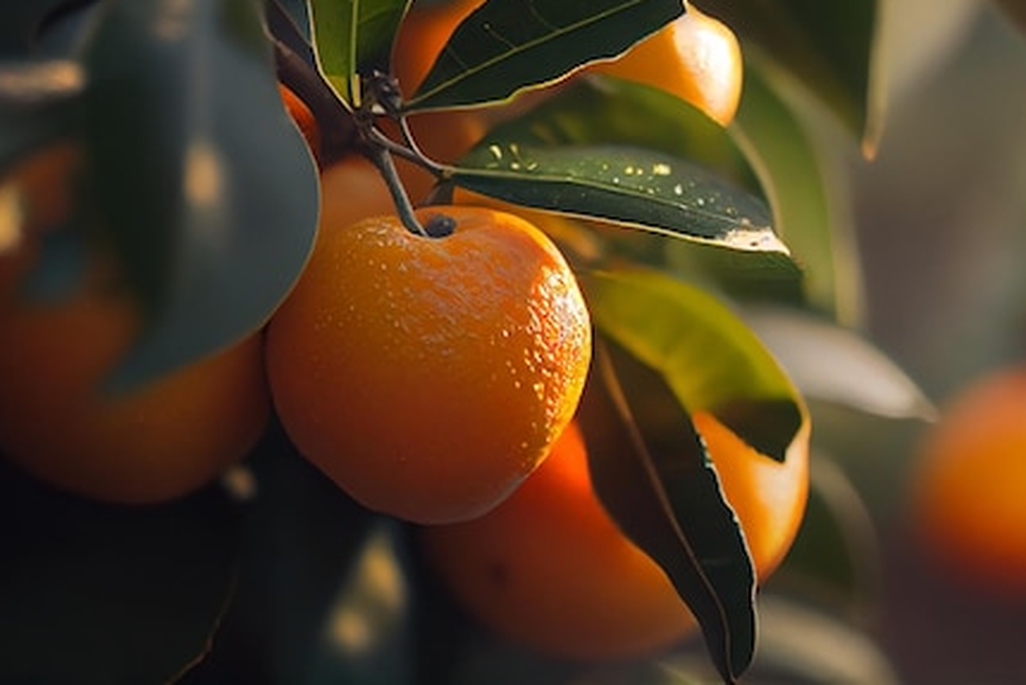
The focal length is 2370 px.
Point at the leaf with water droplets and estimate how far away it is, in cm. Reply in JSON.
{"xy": [621, 192], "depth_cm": 44.4}
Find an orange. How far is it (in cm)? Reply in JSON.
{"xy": [590, 557], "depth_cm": 51.3}
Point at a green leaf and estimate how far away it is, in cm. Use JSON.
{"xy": [192, 139], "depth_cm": 35.8}
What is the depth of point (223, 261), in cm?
35.6
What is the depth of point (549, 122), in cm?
49.9
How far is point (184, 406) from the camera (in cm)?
44.2
